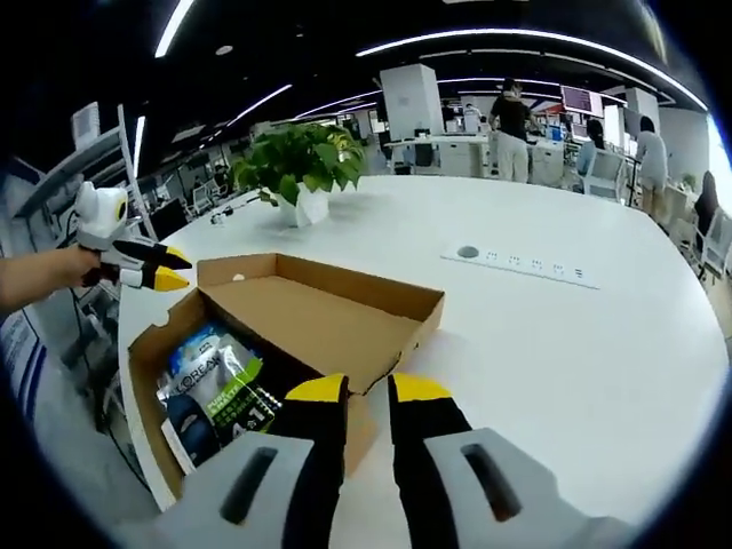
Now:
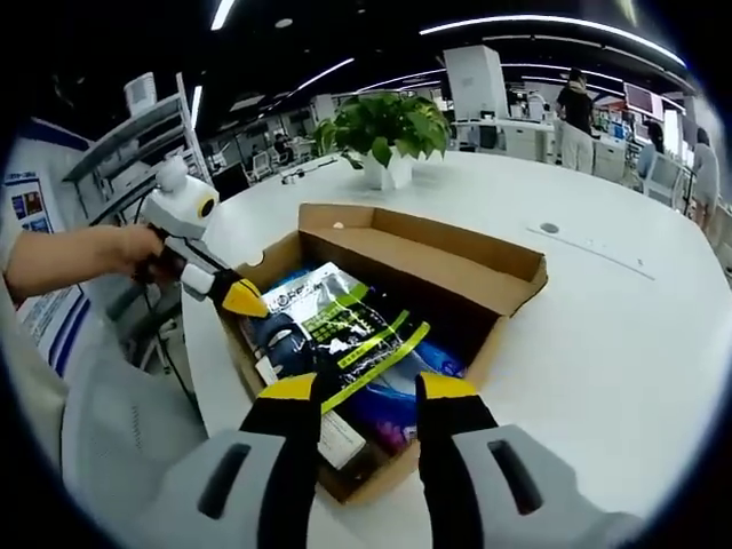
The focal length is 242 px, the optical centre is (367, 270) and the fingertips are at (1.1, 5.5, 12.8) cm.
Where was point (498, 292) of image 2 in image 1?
[377, 349]
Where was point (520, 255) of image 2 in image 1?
[420, 296]
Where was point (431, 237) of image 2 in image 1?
[333, 284]
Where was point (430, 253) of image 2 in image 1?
[331, 303]
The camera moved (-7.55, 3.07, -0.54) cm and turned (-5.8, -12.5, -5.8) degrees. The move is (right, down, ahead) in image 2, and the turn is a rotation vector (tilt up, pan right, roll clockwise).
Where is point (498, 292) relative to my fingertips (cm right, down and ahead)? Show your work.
In image 1: (377, 349)
Lens distortion: too large to triangulate
Estimated depth ~ 19.2 cm
Right of the camera ~ 11.6 cm
Down from the camera ~ 1.9 cm
Offset = (right, down, depth) - fingertips = (11.6, 1.9, 19.2) - (1.1, 5.5, 12.8) = (10.5, -3.6, 6.4) cm
Between the fingers? no
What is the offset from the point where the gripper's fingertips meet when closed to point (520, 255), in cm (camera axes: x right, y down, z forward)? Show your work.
In image 1: (420, 296)
Lens distortion: too large to triangulate
Estimated depth ~ 25.3 cm
Right of the camera ~ 18.9 cm
Down from the camera ~ -1.8 cm
Offset = (right, down, depth) - fingertips = (18.9, -1.8, 25.3) - (1.1, 5.5, 12.8) = (17.8, -7.3, 12.5) cm
Between the fingers? no
